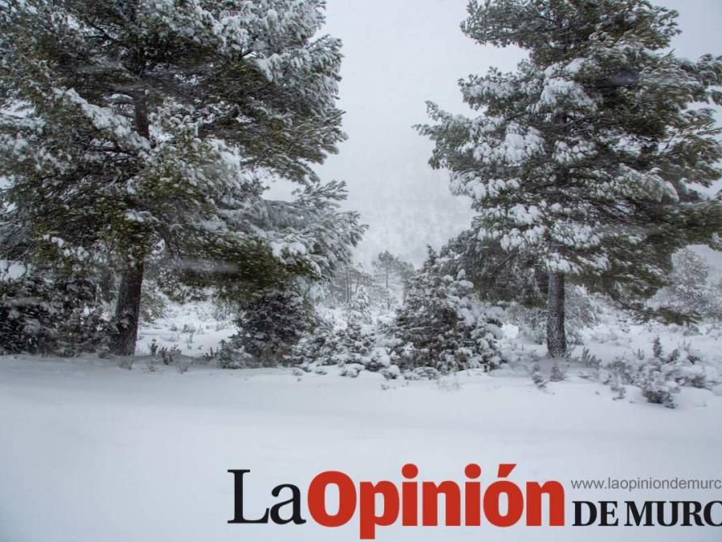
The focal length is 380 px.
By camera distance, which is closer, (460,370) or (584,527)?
(584,527)

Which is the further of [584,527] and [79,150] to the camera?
[79,150]

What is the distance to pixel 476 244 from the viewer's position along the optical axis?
8.78 meters

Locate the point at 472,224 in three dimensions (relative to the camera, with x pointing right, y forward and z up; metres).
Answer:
(2.39, 8.10, 0.99)

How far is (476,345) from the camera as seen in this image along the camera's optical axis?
7145 mm

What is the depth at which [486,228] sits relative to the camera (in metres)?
7.44

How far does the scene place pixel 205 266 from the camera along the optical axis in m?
6.80

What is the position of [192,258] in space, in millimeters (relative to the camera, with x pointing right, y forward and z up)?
(-3040, 6742, 217)

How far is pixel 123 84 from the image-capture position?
6718 millimetres

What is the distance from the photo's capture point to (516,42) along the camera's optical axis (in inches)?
343

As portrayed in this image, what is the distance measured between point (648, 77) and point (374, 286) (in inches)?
1636

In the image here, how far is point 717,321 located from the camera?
20704 millimetres

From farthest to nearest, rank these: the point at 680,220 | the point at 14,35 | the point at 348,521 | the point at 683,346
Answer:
1. the point at 683,346
2. the point at 680,220
3. the point at 14,35
4. the point at 348,521

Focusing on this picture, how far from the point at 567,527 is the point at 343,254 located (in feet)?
18.0

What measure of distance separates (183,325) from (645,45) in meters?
18.2

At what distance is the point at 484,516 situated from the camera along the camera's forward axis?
242 cm

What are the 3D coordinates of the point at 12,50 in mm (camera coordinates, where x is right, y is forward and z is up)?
(-5514, 5924, 3478)

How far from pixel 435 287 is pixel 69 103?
6.45 meters

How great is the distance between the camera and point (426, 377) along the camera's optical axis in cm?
639

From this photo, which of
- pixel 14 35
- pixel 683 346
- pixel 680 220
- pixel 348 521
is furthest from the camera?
pixel 683 346

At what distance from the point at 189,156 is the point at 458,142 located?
5.59 metres

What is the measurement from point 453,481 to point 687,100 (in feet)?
25.5

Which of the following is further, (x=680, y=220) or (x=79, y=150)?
(x=680, y=220)
